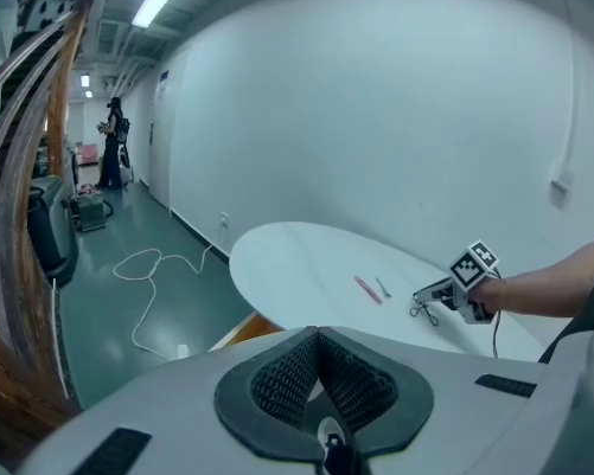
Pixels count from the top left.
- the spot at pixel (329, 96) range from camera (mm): 721
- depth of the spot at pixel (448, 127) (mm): 489
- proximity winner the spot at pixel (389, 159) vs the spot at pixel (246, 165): spot at pixel (389, 159)
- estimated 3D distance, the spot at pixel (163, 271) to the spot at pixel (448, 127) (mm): 1949
